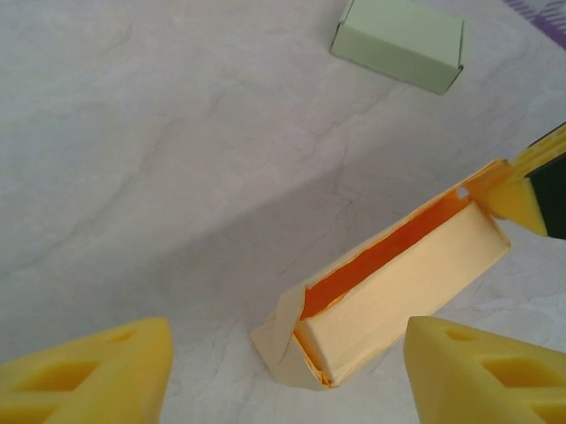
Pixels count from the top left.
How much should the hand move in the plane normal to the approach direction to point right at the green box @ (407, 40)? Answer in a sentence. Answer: It needs 14.2 cm right and 4.1 cm up.
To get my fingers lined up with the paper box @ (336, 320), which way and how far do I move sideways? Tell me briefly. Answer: About 2.4 cm right.
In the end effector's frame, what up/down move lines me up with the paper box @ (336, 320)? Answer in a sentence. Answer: Move the gripper 6.4 cm down.
